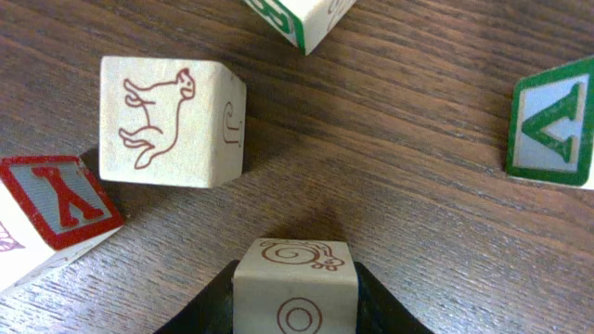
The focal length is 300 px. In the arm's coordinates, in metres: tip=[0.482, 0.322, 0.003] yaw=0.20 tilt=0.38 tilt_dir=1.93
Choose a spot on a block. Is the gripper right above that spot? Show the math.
Block: at (172, 124)
Spot straight below the gripper: (293, 276)
Offset right in the picture ~ -0.028 m
Offset up in the picture ~ 0.045 m
Picture right, in the arm's axes = (cos(yaw), sin(yaw)) = (cos(0.20), sin(0.20)) = (0.980, 0.199)
Picture up, in the arm's axes = (-sin(yaw), cos(yaw)) = (-0.199, 0.980)
Move = offset right * picture right + offset up * picture up = -0.028 * (0.980, 0.199) + 0.045 * (-0.199, 0.980) = (-0.036, 0.039) m
Target = tip + move = (0.482, 0.322) + (-0.036, 0.039) = (0.446, 0.361) m
Distance to move = sqrt((-0.036)**2 + 0.039**2) = 0.053 m
Lined up (within 0.02 m)? 0.053 >= 0.02, so no
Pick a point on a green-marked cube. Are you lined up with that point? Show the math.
Green-marked cube: at (551, 126)
Spot straight below the gripper: (293, 276)
Offset right in the picture ~ 0.067 m
Offset up in the picture ~ 0.046 m
Picture right, in the arm's axes = (cos(yaw), sin(yaw)) = (cos(0.20), sin(0.20)) = (0.980, 0.199)
Picture up, in the arm's axes = (-sin(yaw), cos(yaw)) = (-0.199, 0.980)
Move = offset right * picture right + offset up * picture up = 0.067 * (0.980, 0.199) + 0.046 * (-0.199, 0.980) = (0.057, 0.058) m
Target = tip + move = (0.482, 0.322) + (0.057, 0.058) = (0.539, 0.380) m
Distance to move = sqrt(0.057**2 + 0.058**2) = 0.081 m
Lined up (within 0.02 m)? 0.081 >= 0.02, so no
